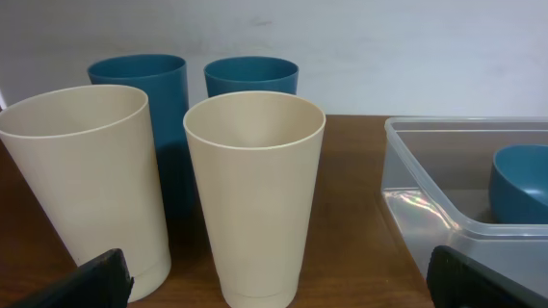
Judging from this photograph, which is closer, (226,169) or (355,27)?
(226,169)

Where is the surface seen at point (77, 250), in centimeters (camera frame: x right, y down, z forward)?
(-14.8, 7.3, 23.7)

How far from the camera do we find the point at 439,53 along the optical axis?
56.9 cm

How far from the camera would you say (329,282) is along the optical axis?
0.29 meters

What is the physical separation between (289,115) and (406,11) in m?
0.43

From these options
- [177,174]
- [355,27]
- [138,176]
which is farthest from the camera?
[355,27]

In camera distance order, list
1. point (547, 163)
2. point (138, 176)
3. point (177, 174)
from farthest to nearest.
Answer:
point (547, 163), point (177, 174), point (138, 176)

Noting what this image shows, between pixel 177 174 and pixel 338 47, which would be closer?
pixel 177 174

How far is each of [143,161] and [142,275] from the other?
0.11 m

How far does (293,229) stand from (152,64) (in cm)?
24.2

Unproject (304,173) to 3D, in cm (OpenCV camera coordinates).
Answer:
(1.9, 1.2, 19.0)

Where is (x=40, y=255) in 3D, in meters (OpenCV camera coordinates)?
(-0.236, 0.103, 0.319)

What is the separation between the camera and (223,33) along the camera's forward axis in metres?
0.56

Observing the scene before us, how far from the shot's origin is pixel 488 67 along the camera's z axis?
579mm

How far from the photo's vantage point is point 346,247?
1.070 feet

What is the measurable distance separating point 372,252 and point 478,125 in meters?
0.20

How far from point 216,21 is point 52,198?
0.44m

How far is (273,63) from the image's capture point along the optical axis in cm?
33.0

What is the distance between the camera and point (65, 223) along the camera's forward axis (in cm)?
21.9

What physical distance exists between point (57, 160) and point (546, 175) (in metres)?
0.50

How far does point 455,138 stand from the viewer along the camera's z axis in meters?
0.37

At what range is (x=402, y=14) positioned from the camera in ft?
1.76

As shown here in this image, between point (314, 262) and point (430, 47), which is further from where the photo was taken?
point (430, 47)
